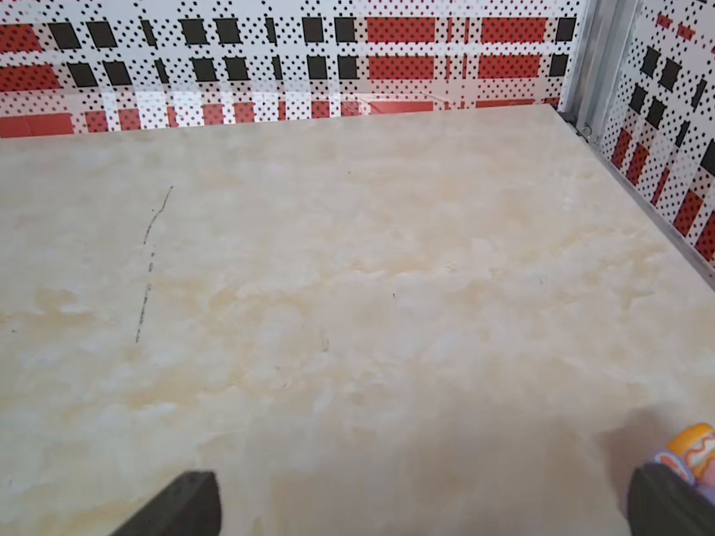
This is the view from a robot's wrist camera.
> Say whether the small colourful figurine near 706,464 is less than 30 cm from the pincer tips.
yep
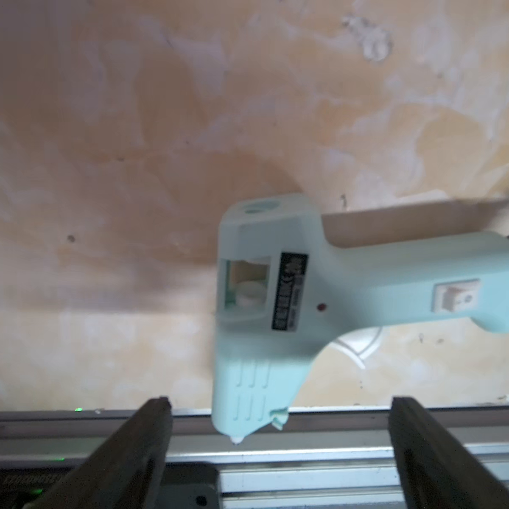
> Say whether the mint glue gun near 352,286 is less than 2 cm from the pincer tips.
nope
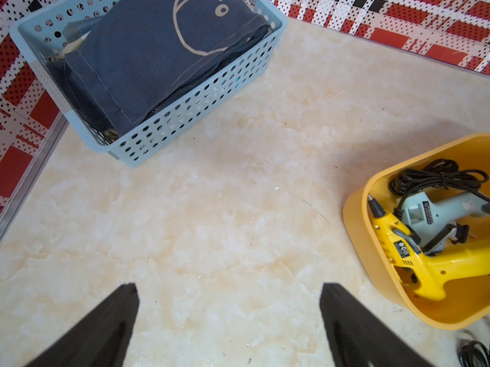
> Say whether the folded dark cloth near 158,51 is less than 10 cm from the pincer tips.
nope
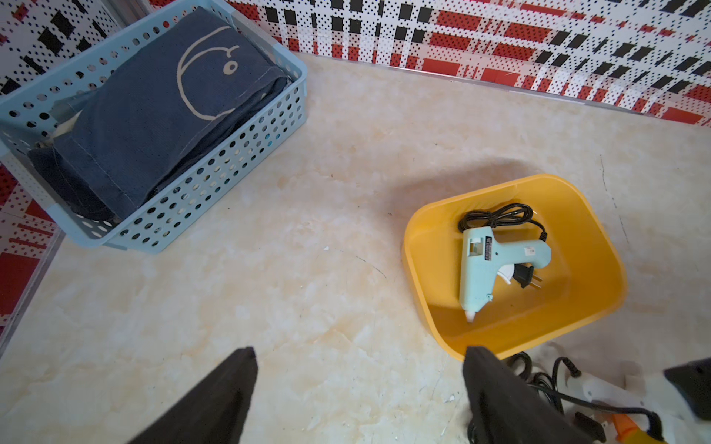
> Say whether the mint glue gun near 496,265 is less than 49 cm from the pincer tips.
yep
